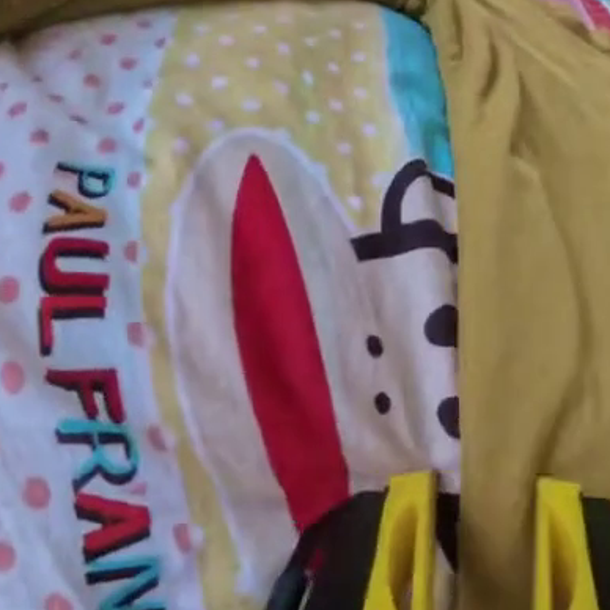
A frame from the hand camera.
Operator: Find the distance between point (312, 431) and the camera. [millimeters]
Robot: Somewhere near 139 mm.
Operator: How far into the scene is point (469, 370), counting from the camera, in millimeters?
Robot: 155 mm from the camera.
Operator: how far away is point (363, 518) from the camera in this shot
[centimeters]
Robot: Looks like 9.5 cm.
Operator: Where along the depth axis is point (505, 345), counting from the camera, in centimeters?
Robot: The depth is 16.5 cm.
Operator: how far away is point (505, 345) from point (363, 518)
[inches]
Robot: 4.0 in
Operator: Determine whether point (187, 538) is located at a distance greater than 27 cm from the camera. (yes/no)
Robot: no
